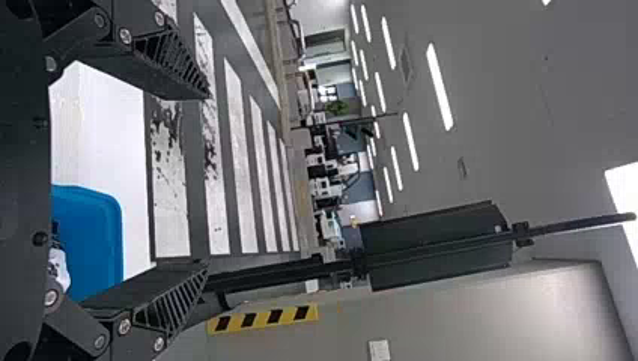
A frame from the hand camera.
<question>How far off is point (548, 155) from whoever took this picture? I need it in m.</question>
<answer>2.51</answer>
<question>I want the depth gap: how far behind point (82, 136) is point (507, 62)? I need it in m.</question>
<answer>2.35</answer>
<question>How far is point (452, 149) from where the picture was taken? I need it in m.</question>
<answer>4.64</answer>
